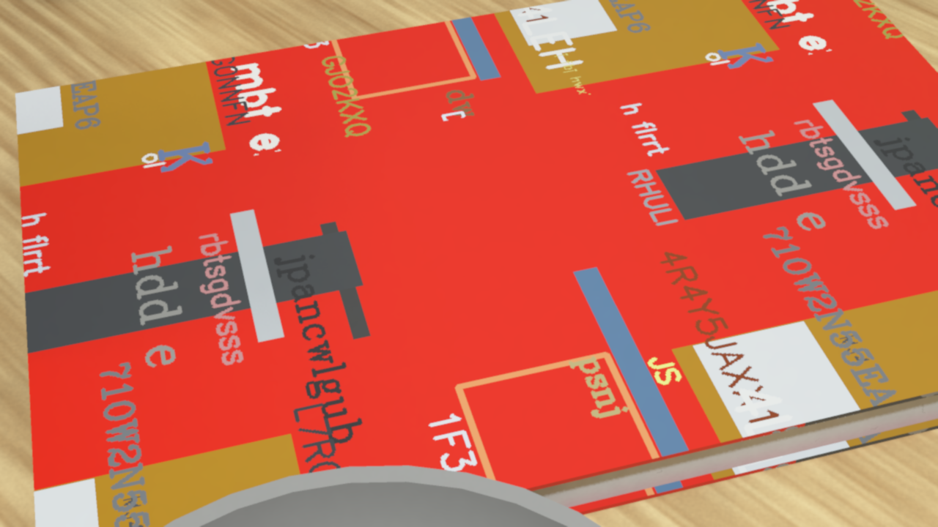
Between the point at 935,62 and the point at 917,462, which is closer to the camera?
the point at 917,462

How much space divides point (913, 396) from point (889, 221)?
0.153 feet

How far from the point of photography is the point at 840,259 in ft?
0.850

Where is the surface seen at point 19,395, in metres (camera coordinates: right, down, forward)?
(-0.086, 0.025, 0.252)

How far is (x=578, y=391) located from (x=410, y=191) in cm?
6.4

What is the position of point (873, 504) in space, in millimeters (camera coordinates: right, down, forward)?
(71, 42, 231)

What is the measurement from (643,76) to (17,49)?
15.8 cm

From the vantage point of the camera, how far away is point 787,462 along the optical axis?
23.7cm

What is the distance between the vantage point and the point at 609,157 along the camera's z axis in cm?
28.3

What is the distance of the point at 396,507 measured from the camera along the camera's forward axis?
0.653 feet

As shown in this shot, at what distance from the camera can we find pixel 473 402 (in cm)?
23.4

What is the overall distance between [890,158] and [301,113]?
0.421ft

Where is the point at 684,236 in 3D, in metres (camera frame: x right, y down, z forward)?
(0.043, -0.005, 0.265)

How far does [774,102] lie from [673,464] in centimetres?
10.2

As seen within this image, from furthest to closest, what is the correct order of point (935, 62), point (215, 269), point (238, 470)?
point (935, 62) > point (215, 269) > point (238, 470)

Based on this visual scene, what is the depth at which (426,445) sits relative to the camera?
8.96 inches

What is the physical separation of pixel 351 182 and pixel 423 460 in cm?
7.5

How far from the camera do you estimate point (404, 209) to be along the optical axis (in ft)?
0.892

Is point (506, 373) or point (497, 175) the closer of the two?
point (506, 373)

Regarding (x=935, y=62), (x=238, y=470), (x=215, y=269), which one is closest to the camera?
(x=238, y=470)

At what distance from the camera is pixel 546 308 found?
0.823ft

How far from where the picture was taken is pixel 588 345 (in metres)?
0.244

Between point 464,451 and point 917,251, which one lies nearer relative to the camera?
point 464,451
